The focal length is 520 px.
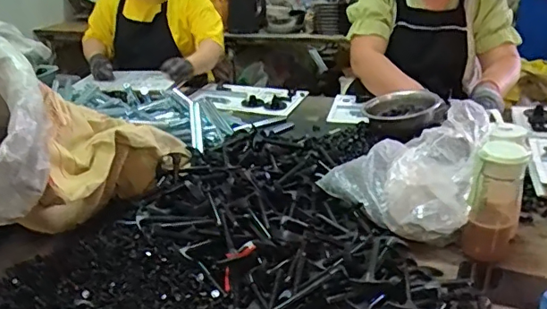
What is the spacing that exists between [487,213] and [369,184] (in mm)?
215

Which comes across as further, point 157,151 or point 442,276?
point 157,151

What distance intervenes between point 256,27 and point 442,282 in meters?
2.245

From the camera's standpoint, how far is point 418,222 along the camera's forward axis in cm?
87.2

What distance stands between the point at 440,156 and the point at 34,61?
53.08 inches

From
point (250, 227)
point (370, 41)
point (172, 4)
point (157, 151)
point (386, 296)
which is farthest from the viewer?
point (172, 4)

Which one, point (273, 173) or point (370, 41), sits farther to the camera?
point (370, 41)

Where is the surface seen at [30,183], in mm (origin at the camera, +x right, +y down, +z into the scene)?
(-357, 42, 745)

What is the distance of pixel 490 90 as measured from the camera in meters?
1.400

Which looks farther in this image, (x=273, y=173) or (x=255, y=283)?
(x=273, y=173)

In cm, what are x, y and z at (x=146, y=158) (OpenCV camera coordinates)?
(-25.9, 0.9, 103.9)

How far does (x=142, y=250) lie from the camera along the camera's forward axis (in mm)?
832

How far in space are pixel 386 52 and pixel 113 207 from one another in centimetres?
102.7

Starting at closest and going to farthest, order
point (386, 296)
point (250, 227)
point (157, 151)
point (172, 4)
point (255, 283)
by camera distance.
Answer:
point (386, 296), point (255, 283), point (250, 227), point (157, 151), point (172, 4)

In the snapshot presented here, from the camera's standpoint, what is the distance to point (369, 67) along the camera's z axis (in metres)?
1.654

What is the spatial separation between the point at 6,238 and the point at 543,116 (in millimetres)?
1309

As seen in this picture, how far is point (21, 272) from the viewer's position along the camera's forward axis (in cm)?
83.3

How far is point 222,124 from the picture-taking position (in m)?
1.404

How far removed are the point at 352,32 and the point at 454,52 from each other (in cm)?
33.1

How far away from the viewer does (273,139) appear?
3.892ft

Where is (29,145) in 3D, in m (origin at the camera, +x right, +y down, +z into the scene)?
(-0.349, -0.013, 0.729)

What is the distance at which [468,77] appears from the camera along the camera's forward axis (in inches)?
65.54

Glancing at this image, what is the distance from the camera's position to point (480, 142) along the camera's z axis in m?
0.841
